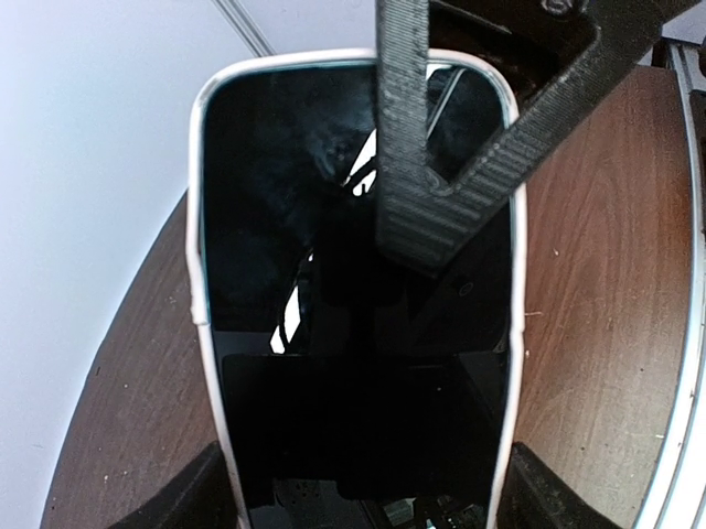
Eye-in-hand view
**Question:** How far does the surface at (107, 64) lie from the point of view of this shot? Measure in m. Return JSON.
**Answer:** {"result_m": 0.442}

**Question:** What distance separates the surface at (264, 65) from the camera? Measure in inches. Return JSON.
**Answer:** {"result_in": 2.9}

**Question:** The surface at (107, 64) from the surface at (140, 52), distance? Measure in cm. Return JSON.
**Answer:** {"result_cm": 6.6}

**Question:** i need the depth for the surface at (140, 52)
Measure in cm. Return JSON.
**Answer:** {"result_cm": 48.1}

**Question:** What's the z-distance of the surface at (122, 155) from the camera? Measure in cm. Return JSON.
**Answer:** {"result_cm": 51.2}

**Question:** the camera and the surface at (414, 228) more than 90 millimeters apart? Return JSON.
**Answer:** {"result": false}

